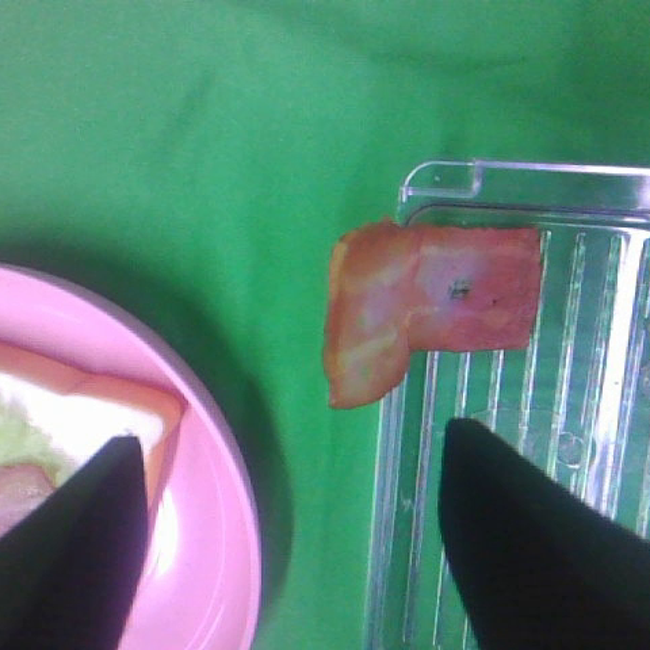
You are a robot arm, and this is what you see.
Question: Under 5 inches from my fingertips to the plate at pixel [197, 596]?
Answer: Nope.

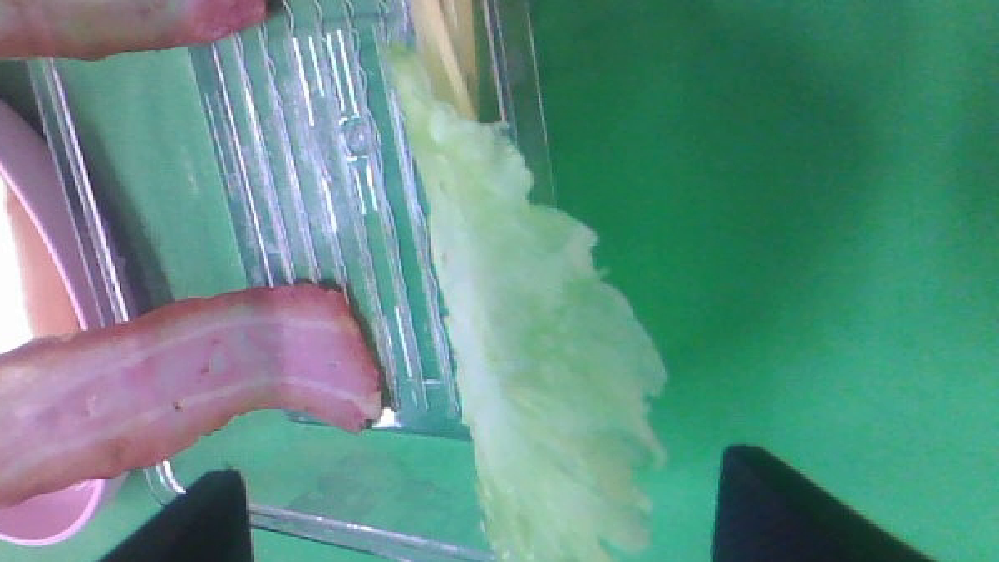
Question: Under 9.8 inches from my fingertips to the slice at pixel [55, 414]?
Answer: Yep.

